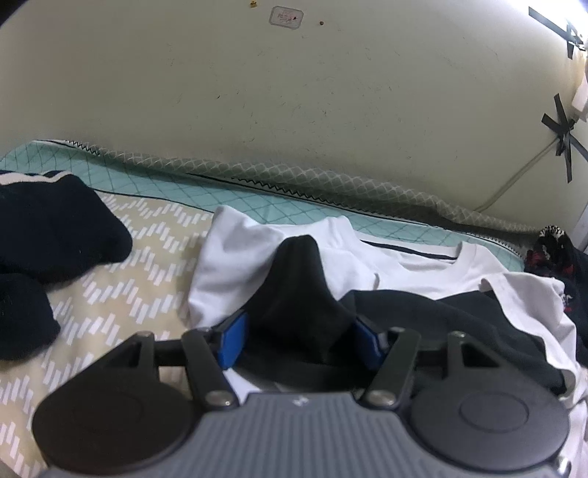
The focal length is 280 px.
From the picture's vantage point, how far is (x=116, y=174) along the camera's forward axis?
0.283m

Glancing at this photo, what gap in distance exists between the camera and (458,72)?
25.3cm

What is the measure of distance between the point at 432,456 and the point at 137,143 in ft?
1.305

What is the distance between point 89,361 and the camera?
0.120 m

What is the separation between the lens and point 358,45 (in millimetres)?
242

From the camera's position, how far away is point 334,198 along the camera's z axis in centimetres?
34.1

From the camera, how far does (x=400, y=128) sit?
1.010ft

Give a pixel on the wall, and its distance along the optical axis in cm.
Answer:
(294, 92), 27.8 cm

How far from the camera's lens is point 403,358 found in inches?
2.90

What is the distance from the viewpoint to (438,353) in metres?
0.080

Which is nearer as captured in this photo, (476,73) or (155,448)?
(155,448)

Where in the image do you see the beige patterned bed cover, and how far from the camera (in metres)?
(121, 294), 0.165 metres

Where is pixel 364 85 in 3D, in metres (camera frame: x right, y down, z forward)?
(0.079, -0.197, 0.274)

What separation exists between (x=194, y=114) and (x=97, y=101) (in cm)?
14.8

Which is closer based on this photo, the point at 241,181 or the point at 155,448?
the point at 155,448

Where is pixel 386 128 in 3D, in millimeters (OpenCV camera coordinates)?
(112, -157, 308)

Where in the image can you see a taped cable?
(559, 136)

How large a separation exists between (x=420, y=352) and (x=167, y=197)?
27.7 centimetres

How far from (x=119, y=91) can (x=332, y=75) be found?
0.267 m

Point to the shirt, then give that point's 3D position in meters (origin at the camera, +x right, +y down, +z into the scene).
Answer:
(298, 294), at (0.000, 0.020, 0.130)

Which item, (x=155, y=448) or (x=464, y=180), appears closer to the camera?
(x=155, y=448)
